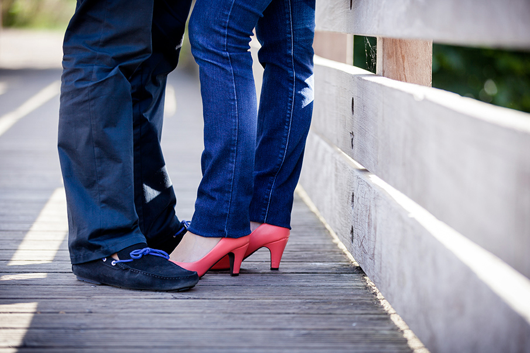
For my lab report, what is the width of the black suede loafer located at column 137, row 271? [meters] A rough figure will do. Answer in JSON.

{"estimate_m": 0.1}

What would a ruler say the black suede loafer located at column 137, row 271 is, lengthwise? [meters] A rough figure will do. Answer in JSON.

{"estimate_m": 0.3}

